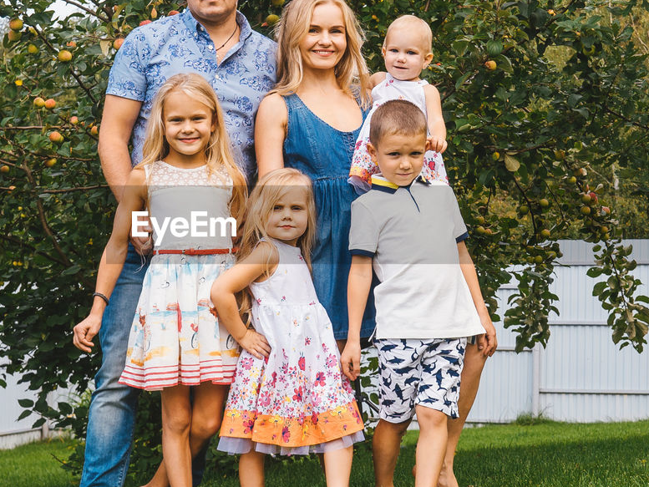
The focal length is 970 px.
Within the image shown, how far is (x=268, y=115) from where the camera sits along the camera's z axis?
3.34 metres

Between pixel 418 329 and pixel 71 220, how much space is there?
8.91 feet

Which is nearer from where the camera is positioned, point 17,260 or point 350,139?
point 350,139

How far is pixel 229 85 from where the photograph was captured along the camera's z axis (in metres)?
3.45

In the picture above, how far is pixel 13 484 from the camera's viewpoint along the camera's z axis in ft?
28.6

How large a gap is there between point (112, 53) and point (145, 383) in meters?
1.69

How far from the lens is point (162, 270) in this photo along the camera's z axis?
329 centimetres

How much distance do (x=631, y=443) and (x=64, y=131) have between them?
558 cm

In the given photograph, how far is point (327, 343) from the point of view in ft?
10.8

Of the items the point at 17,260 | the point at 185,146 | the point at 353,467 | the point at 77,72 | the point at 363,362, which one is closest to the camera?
the point at 185,146

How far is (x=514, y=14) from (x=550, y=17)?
0.81 ft

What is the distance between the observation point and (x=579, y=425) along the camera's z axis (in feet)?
43.4

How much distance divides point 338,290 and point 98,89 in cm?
165

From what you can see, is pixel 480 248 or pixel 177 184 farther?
pixel 480 248

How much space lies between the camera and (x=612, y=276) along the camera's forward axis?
6.10 metres

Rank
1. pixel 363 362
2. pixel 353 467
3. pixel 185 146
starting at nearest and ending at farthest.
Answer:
pixel 185 146 < pixel 353 467 < pixel 363 362

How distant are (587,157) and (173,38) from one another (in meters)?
2.81

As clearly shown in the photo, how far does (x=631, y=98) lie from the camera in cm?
511

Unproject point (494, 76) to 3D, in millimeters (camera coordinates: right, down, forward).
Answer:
(770, -761, 4470)

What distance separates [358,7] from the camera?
4.89 meters

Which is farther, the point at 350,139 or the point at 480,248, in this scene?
the point at 480,248

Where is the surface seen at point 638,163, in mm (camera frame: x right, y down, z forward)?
(1730, -444, 5481)

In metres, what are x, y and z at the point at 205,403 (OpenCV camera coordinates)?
(-0.41, 0.55, 3.33)
